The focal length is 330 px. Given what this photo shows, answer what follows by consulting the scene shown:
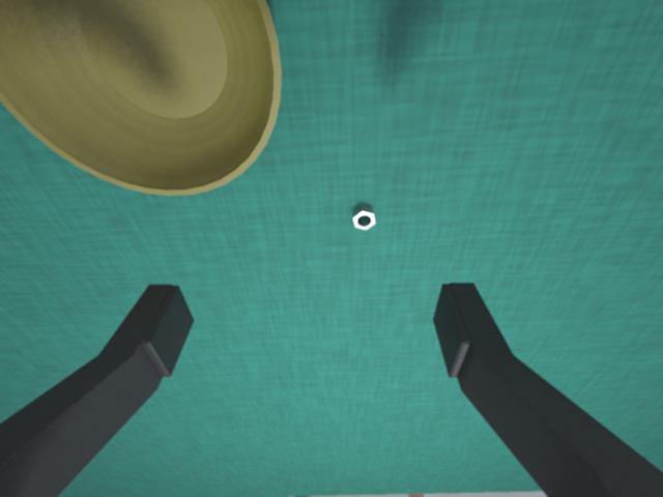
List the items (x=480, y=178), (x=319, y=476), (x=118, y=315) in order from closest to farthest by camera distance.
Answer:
(x=480, y=178) < (x=118, y=315) < (x=319, y=476)

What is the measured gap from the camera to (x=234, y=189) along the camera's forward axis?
0.658 feet

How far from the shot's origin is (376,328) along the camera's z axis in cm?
29.2

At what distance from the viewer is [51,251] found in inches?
9.11

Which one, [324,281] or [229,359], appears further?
[229,359]

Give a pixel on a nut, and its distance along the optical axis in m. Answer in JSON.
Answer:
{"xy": [365, 223], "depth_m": 0.213}

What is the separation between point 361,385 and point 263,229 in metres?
0.225

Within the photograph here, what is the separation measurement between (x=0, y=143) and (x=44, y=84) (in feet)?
0.223

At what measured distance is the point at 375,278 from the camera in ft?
0.822

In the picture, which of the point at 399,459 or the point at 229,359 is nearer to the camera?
the point at 229,359

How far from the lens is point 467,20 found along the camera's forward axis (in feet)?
0.479

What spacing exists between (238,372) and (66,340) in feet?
0.510

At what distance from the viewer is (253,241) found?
0.227 m

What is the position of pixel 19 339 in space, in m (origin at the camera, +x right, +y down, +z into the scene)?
(-0.280, 0.081, 0.299)

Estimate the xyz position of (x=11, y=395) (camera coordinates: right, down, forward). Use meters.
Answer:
(-0.352, 0.162, 0.367)

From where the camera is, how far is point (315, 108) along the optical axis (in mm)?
170

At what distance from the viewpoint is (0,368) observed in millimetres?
330

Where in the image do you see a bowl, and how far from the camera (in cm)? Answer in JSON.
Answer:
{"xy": [144, 86], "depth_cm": 15.9}

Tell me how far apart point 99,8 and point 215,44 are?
0.156ft
